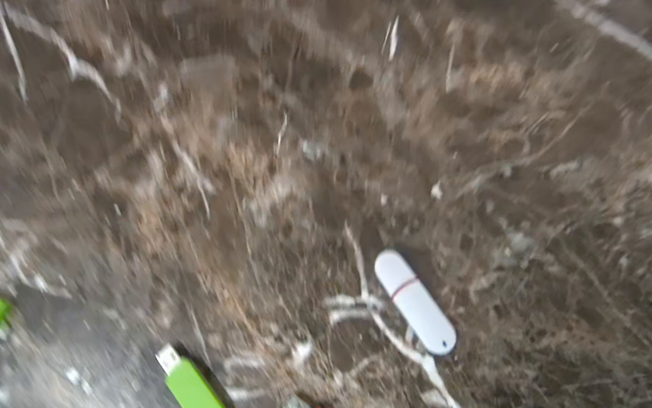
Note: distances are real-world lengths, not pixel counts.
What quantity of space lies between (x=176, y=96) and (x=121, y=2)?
0.323ft

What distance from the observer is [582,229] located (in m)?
0.261

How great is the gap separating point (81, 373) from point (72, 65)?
0.218 metres

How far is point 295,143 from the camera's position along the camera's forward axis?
0.931 feet

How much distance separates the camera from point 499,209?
0.874ft

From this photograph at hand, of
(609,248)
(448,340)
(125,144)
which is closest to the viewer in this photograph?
(448,340)

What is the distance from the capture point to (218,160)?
0.282 metres

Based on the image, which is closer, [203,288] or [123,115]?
[203,288]

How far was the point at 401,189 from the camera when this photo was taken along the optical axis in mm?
272

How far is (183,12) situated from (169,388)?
25.3cm

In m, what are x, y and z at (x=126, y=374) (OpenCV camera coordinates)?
(-0.125, 0.100, 0.241)

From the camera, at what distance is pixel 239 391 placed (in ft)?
0.779

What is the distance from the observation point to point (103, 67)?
0.309 meters

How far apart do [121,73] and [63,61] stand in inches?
2.10

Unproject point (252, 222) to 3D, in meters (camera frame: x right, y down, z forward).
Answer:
(-0.049, 0.011, 0.268)

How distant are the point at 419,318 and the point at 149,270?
16.8 centimetres

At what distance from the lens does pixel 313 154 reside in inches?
11.06

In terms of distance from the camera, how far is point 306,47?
30.5 centimetres

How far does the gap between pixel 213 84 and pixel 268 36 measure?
0.051m

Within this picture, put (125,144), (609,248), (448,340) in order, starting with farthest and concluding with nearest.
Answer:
(125,144) > (609,248) > (448,340)

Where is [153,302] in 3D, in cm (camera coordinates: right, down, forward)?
(-11.2, 5.9, 25.4)

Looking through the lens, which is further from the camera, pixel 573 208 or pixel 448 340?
pixel 573 208

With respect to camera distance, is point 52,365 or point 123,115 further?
point 123,115
